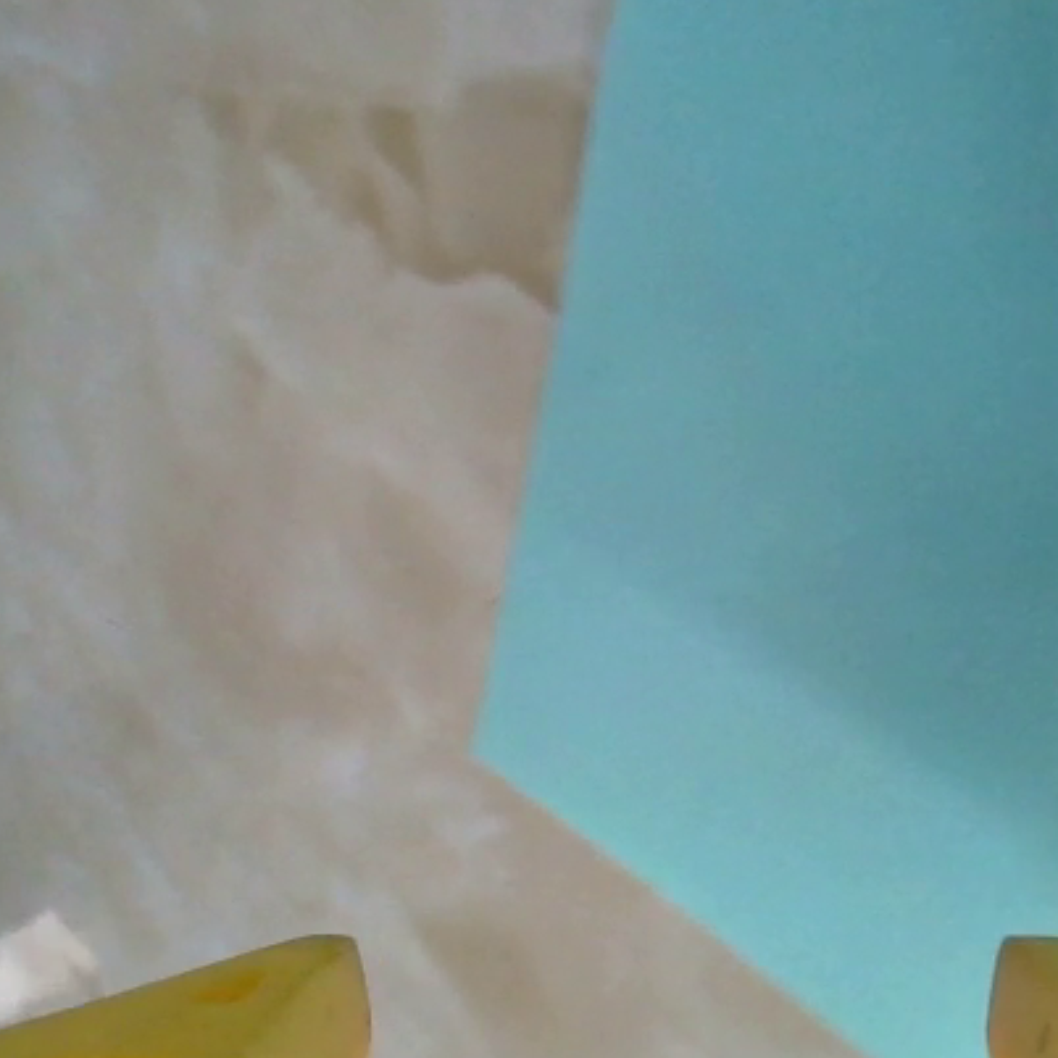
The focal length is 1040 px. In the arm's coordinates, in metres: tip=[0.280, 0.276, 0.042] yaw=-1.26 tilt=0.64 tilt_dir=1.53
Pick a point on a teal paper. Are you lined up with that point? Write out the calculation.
Teal paper: at (1017, 548)
Spot straight below the gripper: (851, 840)
Offset right in the image: about 0.017 m
Offset up in the image: about 0.037 m
Image right, in the arm's axes = (cos(yaw), sin(yaw)) = (cos(-1.26), sin(-1.26)) = (0.306, -0.952)
Image up, in the arm's axes = (-sin(yaw), cos(yaw)) = (0.952, 0.306)
Move = offset right * image right + offset up * image up = 0.017 * (0.306, -0.952) + 0.037 * (0.952, 0.306) = (0.040, -0.005) m
Target = tip + move = (0.280, 0.276) + (0.040, -0.005) = (0.320, 0.271) m
Distance to move = sqrt(0.040^2 + (-0.005)^2) = 0.040 m
Lined up (within 0.02 m)? 0.040 >= 0.02, so no
